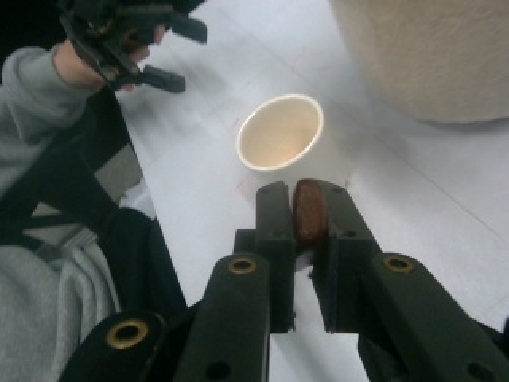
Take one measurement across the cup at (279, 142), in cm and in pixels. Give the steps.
Actual size ~ 6.5 cm
Edges: (236, 145), (332, 139)
Size in pixels = sqrt((332 - 236)**2 + (145 - 139)**2) = 96 px
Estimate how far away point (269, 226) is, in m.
0.083
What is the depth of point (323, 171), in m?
0.227
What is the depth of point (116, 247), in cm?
44.8
